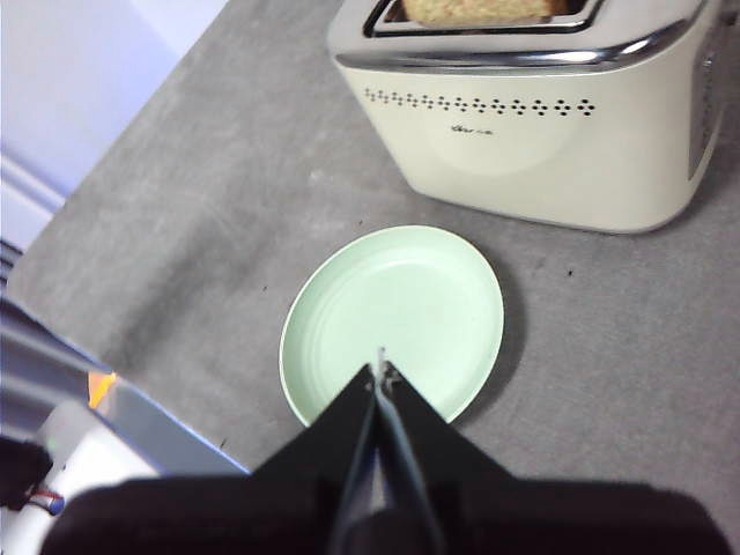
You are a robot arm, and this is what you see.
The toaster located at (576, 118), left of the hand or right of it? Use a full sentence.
To grasp the toaster located at (576, 118), the jaws have to slide right.

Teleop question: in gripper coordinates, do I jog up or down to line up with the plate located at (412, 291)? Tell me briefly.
The gripper should go down.

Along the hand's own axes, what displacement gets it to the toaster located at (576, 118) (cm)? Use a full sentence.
It's 11.6 cm to the right, 4.7 cm up and 20.4 cm forward.

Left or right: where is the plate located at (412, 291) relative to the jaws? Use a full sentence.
Horizontally, the plate located at (412, 291) is offset from the gripper to the right.

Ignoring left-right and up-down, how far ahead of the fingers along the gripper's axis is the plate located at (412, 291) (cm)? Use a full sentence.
The forward distance from the fingertips along the gripper's axis to the plate located at (412, 291) is 30.5 cm.

